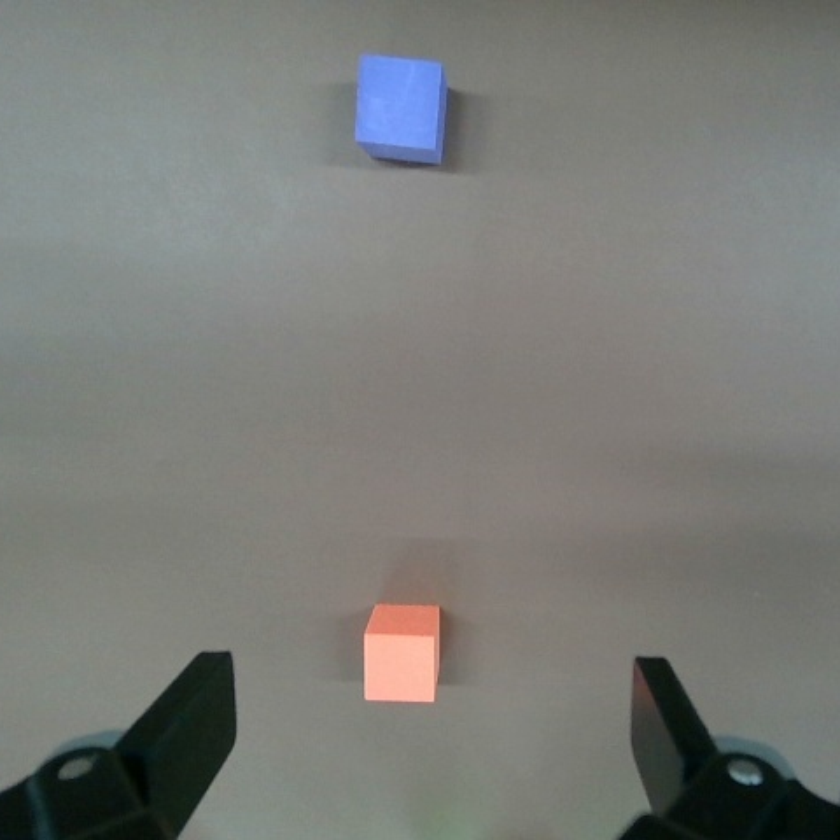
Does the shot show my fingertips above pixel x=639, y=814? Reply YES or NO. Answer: YES.
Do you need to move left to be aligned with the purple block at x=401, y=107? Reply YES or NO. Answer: YES
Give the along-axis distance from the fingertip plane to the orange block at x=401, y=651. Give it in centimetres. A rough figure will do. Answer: Around 40 centimetres forward.
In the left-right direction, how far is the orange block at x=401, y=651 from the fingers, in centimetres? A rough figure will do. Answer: Something like 6 centimetres left.
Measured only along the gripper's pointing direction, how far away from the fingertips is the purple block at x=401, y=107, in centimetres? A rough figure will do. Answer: Around 35 centimetres forward.
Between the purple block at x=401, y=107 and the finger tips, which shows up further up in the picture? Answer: The purple block at x=401, y=107 is further up in the picture.
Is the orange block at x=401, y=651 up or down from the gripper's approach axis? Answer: You'd move down.
